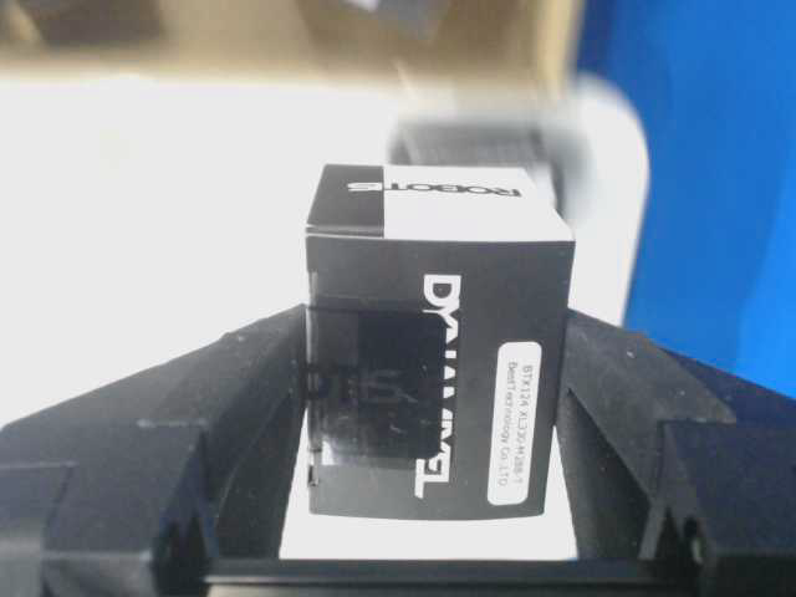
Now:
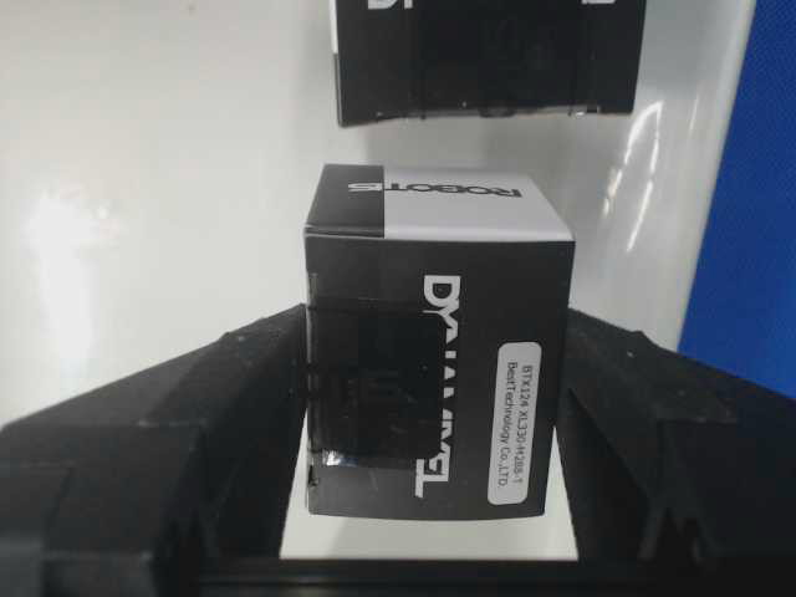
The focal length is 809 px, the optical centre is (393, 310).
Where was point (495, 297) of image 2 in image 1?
moved
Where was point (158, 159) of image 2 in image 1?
[274, 296]
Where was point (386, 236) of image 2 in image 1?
moved
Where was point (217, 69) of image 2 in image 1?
hidden
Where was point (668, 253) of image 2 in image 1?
hidden
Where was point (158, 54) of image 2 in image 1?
[274, 235]
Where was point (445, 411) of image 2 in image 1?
moved
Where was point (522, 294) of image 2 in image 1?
moved
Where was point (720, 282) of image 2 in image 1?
hidden
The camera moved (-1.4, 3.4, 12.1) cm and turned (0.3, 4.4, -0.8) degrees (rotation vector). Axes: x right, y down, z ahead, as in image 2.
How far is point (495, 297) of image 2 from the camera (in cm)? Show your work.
Match in image 1: it moved, so can't triangulate
Depth ≈ 13.8 cm
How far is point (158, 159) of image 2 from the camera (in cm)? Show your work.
Match in image 1: (274, 296)
Lens distortion: small
Without the rotation = (274, 296) rotated by (-0.3, -4.4, 0.8) degrees = (210, 298)
Disparity in y = 298 − 159 = 139 px
Pixels from centre = 298 − 310 = -12 px
Depth = (focal length × move down − pixels from centre × move ahead) ÷ disparity = (809 × 3.4 − (-12) × 12.1) ÷ 139 = (2750.6 − (-145.2)) ÷ 139 = 2895.8 ÷ 139 = 20.8 cm
